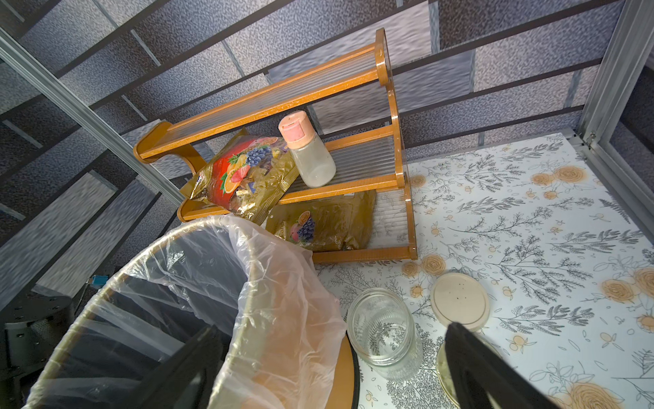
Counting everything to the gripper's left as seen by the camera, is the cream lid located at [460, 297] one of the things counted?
no
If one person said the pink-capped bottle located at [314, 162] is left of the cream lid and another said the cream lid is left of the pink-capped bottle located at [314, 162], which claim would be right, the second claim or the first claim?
the first claim
